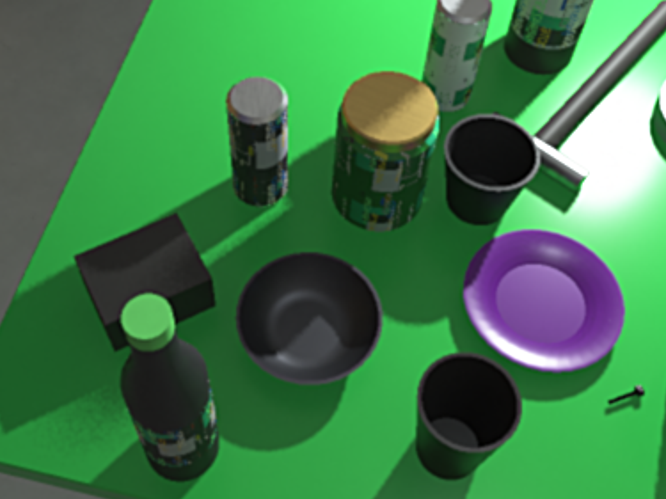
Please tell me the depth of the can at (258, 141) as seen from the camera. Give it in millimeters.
769
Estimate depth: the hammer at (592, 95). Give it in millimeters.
922
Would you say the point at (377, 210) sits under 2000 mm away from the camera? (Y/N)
Y.
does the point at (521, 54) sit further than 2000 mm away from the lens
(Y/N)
N.
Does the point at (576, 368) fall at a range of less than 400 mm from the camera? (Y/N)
N.
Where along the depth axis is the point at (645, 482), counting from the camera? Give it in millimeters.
743
